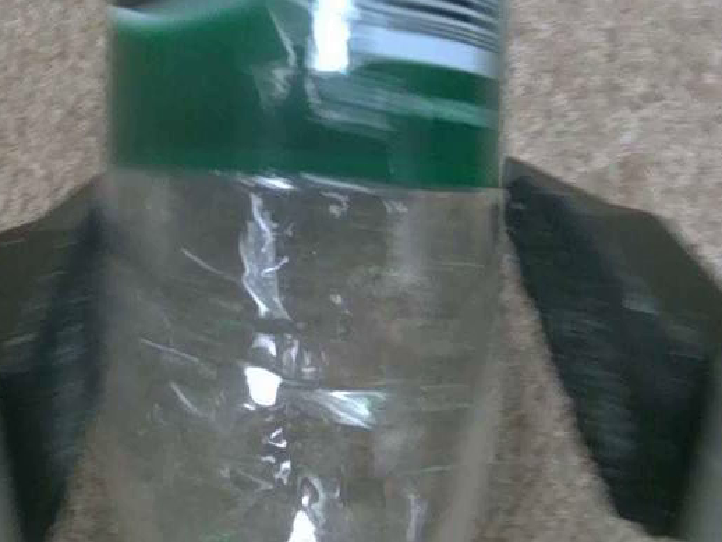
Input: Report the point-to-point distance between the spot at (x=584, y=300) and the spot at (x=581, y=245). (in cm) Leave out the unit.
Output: 0.6
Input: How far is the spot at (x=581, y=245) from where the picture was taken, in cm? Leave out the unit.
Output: 10.9
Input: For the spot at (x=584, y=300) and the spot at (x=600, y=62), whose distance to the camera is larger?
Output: spot at (x=600, y=62)
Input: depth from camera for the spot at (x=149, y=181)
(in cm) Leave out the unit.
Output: 9.9
